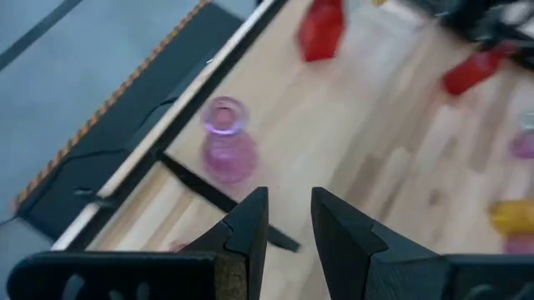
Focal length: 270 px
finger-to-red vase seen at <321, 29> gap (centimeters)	30.6
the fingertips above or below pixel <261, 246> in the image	above
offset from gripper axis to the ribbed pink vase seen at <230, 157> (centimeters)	left by 5.0, down by 4.5
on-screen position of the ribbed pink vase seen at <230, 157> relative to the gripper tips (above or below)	above
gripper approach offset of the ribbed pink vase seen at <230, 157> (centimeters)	16.6
